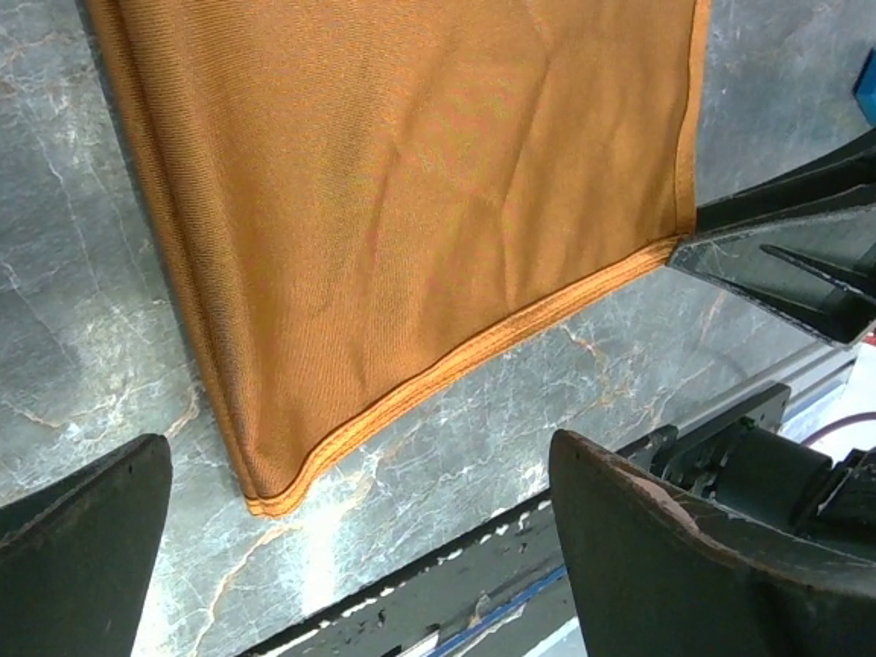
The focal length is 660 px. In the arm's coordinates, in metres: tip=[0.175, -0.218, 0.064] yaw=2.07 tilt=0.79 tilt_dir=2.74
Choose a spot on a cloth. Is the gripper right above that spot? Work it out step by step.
Cloth: pixel (414, 158)
Spot straight below the gripper: (250, 378)
Gap right in the picture ≈ 0.065 m
Gap up in the picture ≈ 0.054 m
Picture right, in the arm's axes = (cos(yaw), sin(yaw)) = (cos(2.07), sin(2.07)) = (-0.479, 0.878)
Picture up, in the arm's axes = (-sin(yaw), cos(yaw)) = (-0.878, -0.479)
Move = gap right * picture right + gap up * picture up = 0.065 * (-0.479, 0.878) + 0.054 * (-0.878, -0.479) = (-0.079, 0.031) m
New position = tip + move = (0.175, -0.218) + (-0.079, 0.031) = (0.096, -0.187) m
Distance to move = sqrt((-0.079)^2 + 0.031^2) = 0.085 m
Lined up (within 0.02 m)? 0.085 >= 0.02, so no
